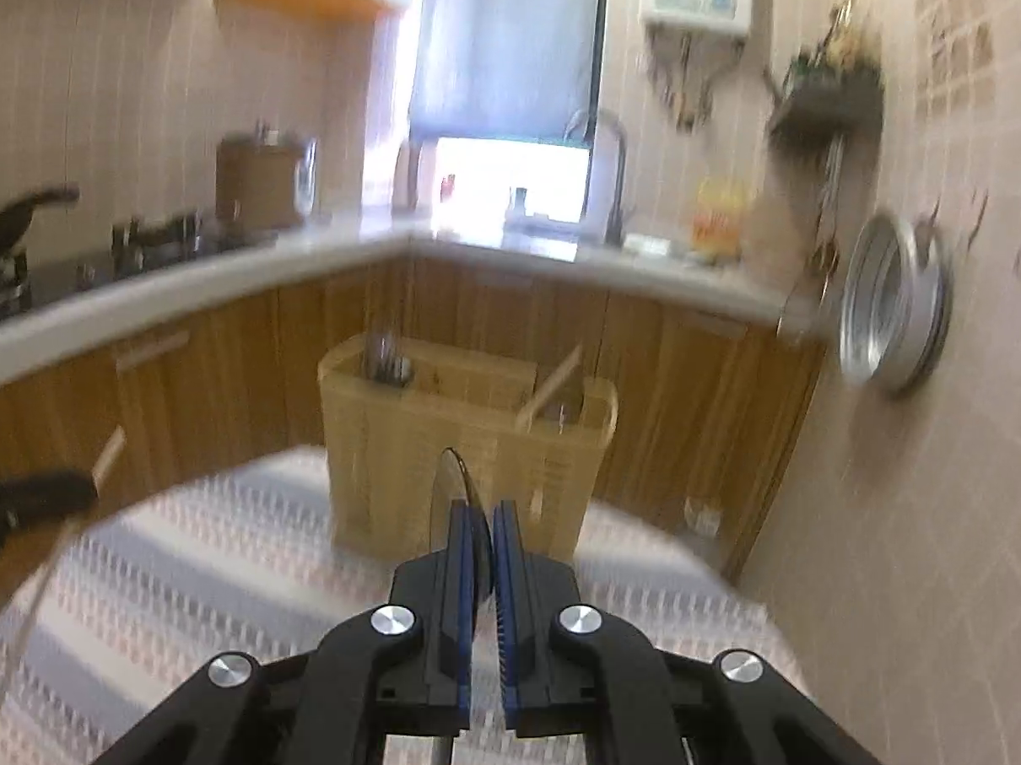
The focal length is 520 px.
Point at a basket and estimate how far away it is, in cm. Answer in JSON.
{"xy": [390, 437], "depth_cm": 31.8}
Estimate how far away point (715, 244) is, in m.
1.417
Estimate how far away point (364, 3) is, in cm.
120.7
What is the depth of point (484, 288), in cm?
123.8
